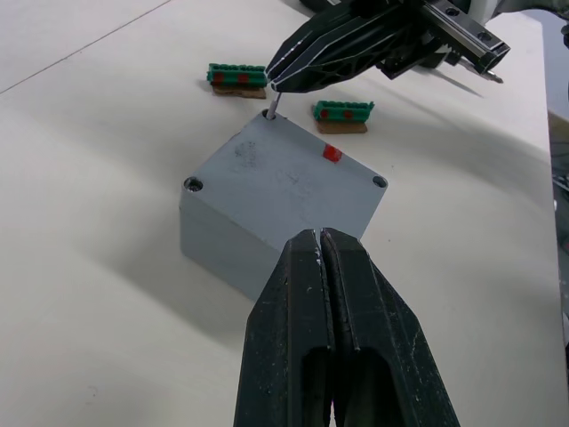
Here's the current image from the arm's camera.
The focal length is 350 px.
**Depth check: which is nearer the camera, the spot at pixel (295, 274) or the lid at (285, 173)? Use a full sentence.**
Of the spot at pixel (295, 274) and the lid at (285, 173), the one in front from the camera's view is the spot at pixel (295, 274).

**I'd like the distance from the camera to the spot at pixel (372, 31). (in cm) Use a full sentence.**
The estimated depth of the spot at pixel (372, 31) from the camera is 15.7 centimetres.

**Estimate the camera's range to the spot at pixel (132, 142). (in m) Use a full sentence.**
The depth of the spot at pixel (132, 142) is 0.202 metres.

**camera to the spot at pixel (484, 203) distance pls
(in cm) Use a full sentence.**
In this image, the depth of the spot at pixel (484, 203) is roughly 25.6 centimetres.

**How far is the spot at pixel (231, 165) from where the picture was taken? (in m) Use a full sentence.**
The depth of the spot at pixel (231, 165) is 0.145 metres.

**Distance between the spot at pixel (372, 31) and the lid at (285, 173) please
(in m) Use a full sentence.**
As the crow flies, the spot at pixel (372, 31) to the lid at (285, 173) is 0.076 metres.

